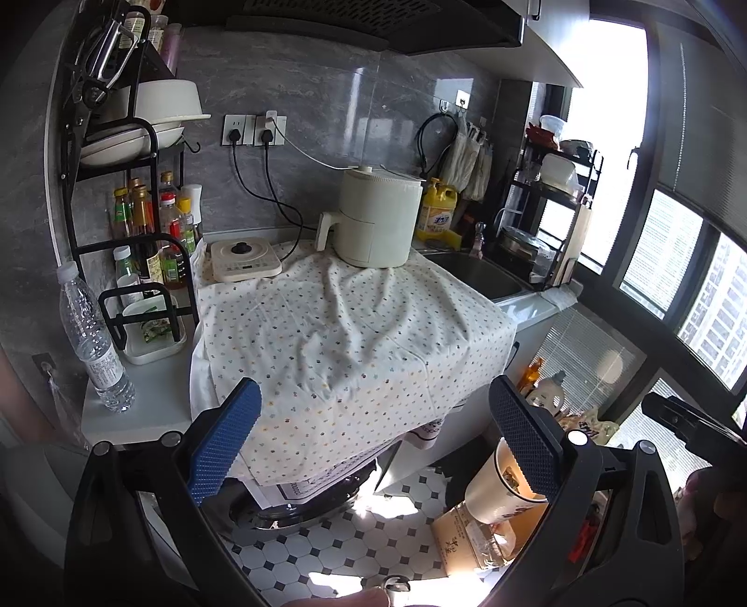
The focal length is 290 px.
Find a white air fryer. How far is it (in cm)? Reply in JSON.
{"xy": [378, 219], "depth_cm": 71.0}
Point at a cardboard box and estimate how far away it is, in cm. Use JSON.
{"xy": [471, 537], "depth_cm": 65.9}
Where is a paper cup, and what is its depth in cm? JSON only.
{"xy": [495, 485], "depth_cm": 54.8}
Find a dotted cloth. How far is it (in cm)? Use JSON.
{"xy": [345, 336], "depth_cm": 52.1}
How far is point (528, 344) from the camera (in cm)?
87.6
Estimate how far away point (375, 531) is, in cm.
90.3
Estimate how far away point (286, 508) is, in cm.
61.6
